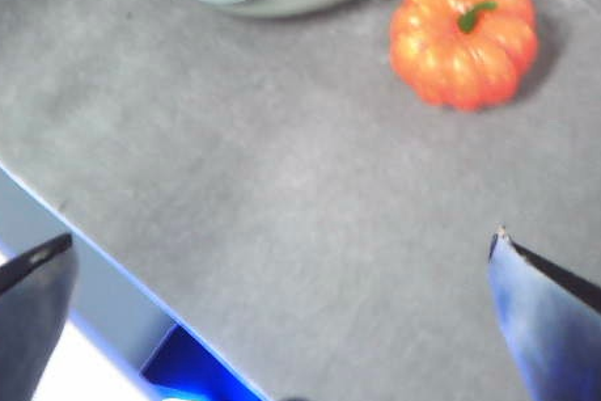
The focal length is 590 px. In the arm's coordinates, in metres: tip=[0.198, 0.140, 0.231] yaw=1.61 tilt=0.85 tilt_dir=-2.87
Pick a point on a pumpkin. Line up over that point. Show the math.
Pumpkin: at (465, 39)
Spot straight below the gripper: (383, 353)
Gap right in the image ≈ 0.061 m
Gap up in the image ≈ 0.156 m
Image right, in the arm's axes = (cos(yaw), sin(yaw)) = (cos(1.61), sin(1.61)) = (-0.039, 0.999)
Image up, in the arm's axes = (-sin(yaw), cos(yaw)) = (-0.999, -0.039)
Move = gap right * image right + gap up * image up = 0.061 * (-0.039, 0.999) + 0.156 * (-0.999, -0.039) = (-0.158, 0.055) m
Target = tip + move = (0.198, 0.140) + (-0.158, 0.055) = (0.040, 0.195) m
Length of the move = sqrt((-0.158)^2 + 0.055^2) = 0.167 m
Lined up before the move (within 0.02 m)? 0.167 >= 0.02, so no
